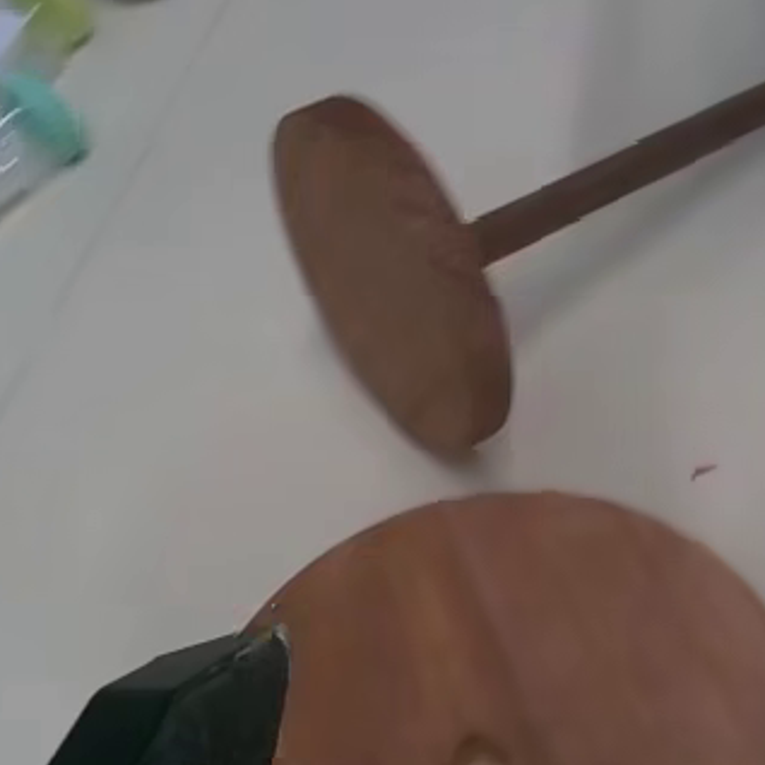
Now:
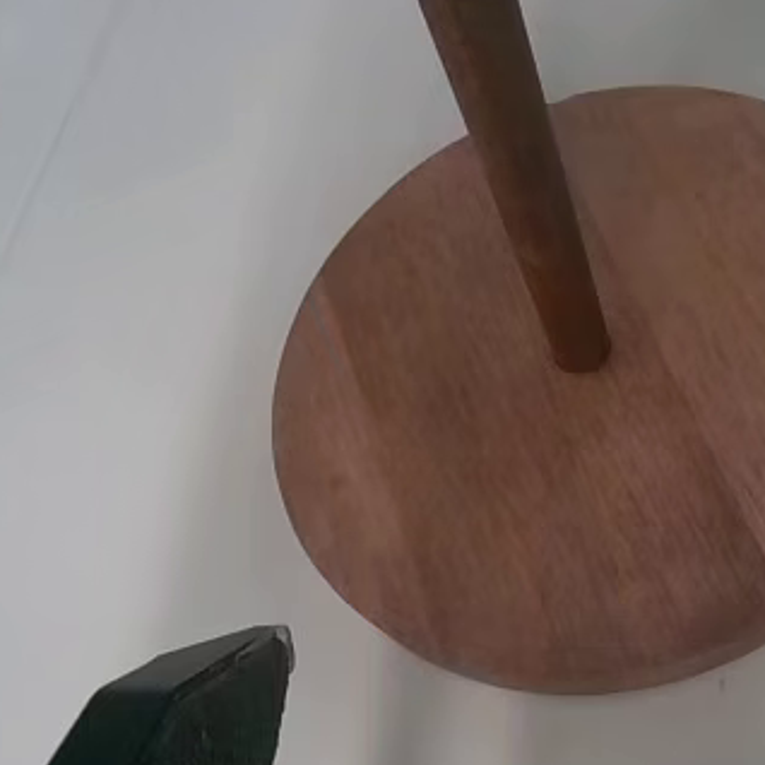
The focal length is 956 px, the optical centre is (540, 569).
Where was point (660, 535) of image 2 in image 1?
out of view
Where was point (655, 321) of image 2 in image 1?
[557, 712]
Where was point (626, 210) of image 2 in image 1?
[526, 593]
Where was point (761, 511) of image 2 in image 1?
out of view
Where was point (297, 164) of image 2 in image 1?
[204, 511]
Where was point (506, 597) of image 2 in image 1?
out of view
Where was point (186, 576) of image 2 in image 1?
out of view
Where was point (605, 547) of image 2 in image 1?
out of view
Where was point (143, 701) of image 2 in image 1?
on the gripper
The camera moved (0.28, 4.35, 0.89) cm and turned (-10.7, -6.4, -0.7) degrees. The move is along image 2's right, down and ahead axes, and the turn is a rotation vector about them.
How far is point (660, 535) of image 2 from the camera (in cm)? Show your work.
Match in image 1: out of view, so can't triangulate
Depth by eye ≈ 17.8 cm
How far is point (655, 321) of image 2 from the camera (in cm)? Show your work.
Match in image 1: (557, 712)
Lens distortion: small
Without the rotation = (557, 712) rotated by (10.7, 6.4, 0.7) degrees = (663, 533)
Parallax in y = 533 - 321 = 212 px
Pixels from centre = 533 - 569 = -36 px
Depth = (focal length × move down - pixels from centre × move ahead) / parallax = (956 × 4.35 - (-36) × 0.89) / 212 = (4158.6 - (-32.04)) / 212 = 4190.64 / 212 = 19.8 cm
